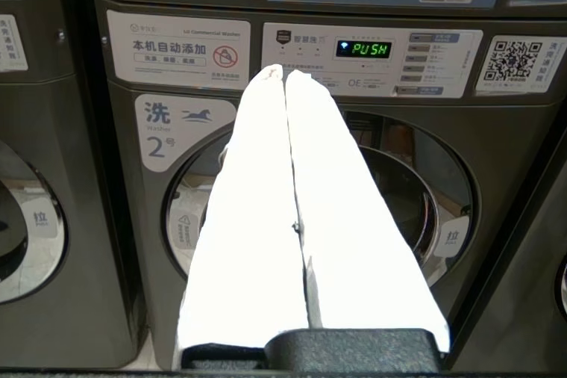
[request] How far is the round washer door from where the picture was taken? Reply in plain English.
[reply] Somewhere near 81.2 centimetres.
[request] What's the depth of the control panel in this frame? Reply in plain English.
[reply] Roughly 63.6 centimetres from the viewpoint.
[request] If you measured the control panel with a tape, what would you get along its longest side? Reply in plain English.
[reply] close to 28.0 centimetres
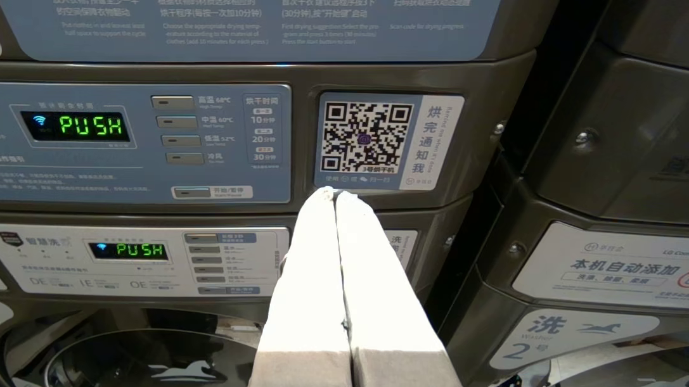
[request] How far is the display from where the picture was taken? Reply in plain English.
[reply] Somewhere near 28.9 centimetres.
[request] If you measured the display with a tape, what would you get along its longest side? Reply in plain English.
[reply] close to 7.1 centimetres
